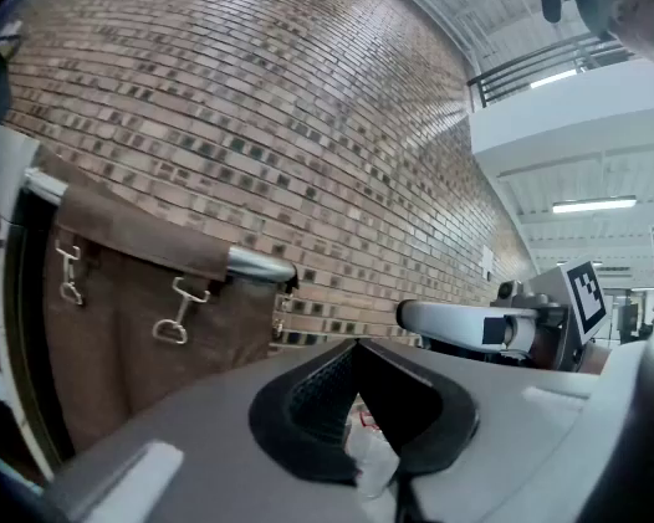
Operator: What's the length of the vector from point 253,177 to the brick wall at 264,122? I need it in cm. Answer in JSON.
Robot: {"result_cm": 23.4}
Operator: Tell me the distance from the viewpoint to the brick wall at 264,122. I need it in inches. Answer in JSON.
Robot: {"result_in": 23.9}
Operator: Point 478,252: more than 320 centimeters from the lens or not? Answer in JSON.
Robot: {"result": false}
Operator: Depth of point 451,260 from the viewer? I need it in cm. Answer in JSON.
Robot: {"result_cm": 116.9}
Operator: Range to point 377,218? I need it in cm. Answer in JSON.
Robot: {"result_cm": 85.2}
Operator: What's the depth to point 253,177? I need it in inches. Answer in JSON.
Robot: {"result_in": 24.1}
